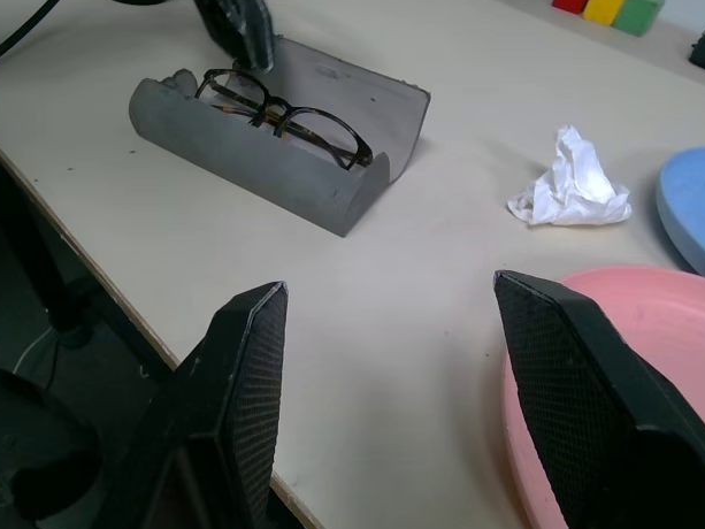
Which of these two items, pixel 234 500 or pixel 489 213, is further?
pixel 489 213

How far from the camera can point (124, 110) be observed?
11.84 inches

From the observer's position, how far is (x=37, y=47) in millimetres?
333

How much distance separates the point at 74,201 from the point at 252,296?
203 millimetres

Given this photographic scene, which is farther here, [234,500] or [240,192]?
[240,192]

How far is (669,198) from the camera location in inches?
12.06

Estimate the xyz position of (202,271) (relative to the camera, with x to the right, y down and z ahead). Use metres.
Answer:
(-0.072, 0.004, 0.218)

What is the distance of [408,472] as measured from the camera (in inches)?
6.51

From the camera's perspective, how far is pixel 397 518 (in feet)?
0.51

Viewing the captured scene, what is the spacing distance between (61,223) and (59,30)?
0.23 meters

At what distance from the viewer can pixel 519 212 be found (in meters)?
0.28

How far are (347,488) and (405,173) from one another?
0.656 feet

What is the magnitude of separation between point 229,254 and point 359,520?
135 millimetres

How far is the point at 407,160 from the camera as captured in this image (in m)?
0.30

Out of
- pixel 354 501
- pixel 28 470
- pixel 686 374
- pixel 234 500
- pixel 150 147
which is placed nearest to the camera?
pixel 234 500

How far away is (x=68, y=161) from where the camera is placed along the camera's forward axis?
259 millimetres

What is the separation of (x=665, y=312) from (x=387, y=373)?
15.4cm

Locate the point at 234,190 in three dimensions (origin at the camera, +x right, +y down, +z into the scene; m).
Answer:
(-0.068, -0.043, 0.263)

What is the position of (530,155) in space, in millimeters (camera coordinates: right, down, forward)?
(134, -81, 340)

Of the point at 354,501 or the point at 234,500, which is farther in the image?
the point at 354,501

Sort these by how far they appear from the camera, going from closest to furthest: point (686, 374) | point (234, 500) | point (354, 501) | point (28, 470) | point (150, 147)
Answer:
point (234, 500)
point (354, 501)
point (686, 374)
point (150, 147)
point (28, 470)

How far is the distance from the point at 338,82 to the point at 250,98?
62 millimetres

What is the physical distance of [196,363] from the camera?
6.6 centimetres
